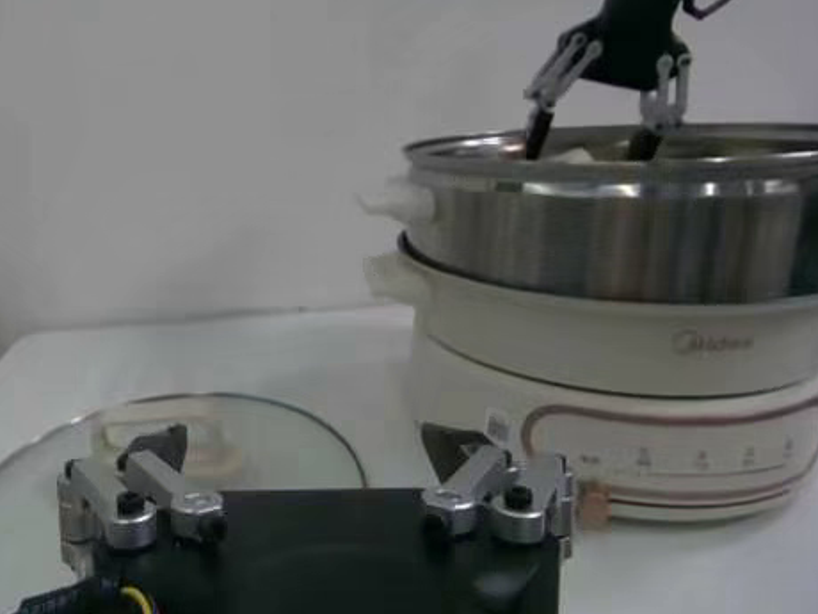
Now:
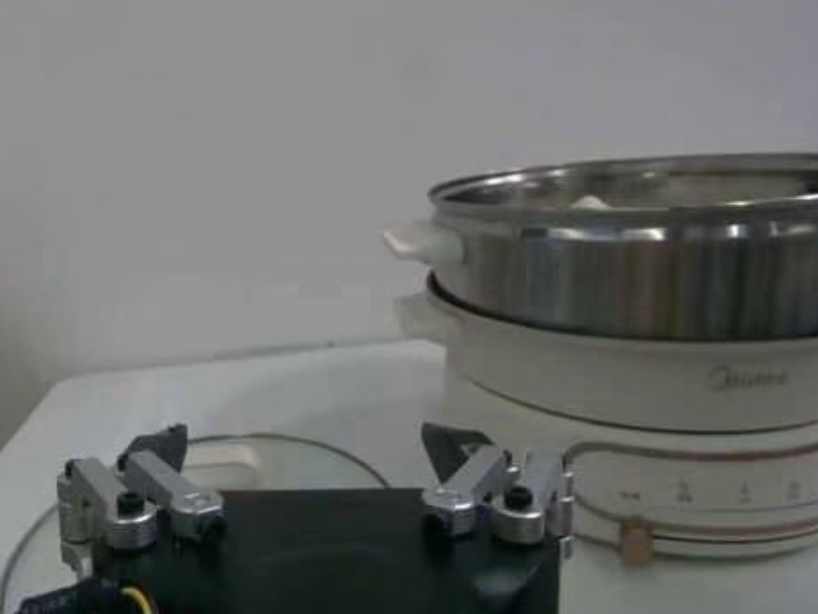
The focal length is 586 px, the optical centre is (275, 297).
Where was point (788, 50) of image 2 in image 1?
[773, 26]
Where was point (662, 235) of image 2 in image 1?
[636, 192]
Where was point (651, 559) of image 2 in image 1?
[607, 523]
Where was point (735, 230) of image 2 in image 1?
[710, 188]
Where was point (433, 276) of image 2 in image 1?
[404, 235]
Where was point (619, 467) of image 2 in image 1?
[581, 430]
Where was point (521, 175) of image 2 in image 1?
[500, 138]
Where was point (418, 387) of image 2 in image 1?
[387, 352]
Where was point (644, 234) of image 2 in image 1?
[619, 190]
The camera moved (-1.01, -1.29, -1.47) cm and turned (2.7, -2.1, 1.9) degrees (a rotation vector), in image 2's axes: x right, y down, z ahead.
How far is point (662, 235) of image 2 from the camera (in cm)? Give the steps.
Same point in image 1: (636, 192)
Lens distortion: small
Corrected for the turn = (636, 192) rotated by (-2.7, 2.1, -1.9) degrees = (660, 206)
Shift in y = 206 - 235 = -29 px
Pixels from centre = 206 - 297 = -91 px
Depth = (focal length × move down - pixels from centre × move ahead) / shift = (586 × (-1.29) - (-91) × (-1.47)) / (-29) = (-755.94 - 133.77) / (-29) = -889.71 / (-29) = 30.7 cm
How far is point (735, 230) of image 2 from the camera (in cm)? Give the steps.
Same point in image 1: (710, 188)
Lens distortion: small
Corrected for the turn = (710, 188) rotated by (-2.7, 2.1, -1.9) degrees = (737, 199)
Shift in y = 199 - 230 = -31 px
Pixels from centre = 199 - 297 = -98 px
Depth = (focal length × move down - pixels from centre × move ahead) / shift = (586 × (-1.29) - (-98) × (-1.47)) / (-31) = (-755.94 - 144.06) / (-31) = -900 / (-31) = 29.0 cm
